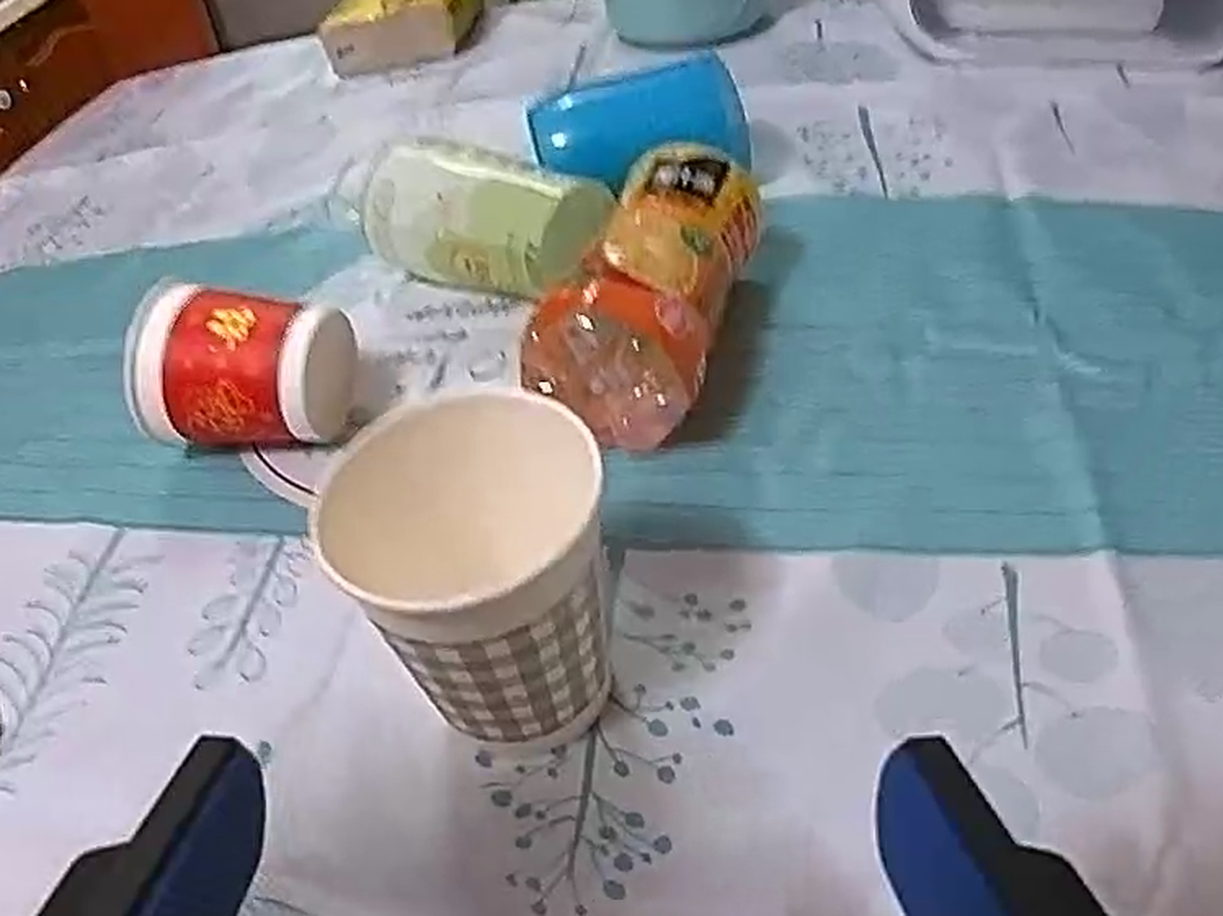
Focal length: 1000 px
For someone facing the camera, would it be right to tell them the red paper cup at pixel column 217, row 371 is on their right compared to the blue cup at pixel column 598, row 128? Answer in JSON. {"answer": "yes"}
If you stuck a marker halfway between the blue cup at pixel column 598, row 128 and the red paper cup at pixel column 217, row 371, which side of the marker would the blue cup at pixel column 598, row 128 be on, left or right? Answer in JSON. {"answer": "right"}
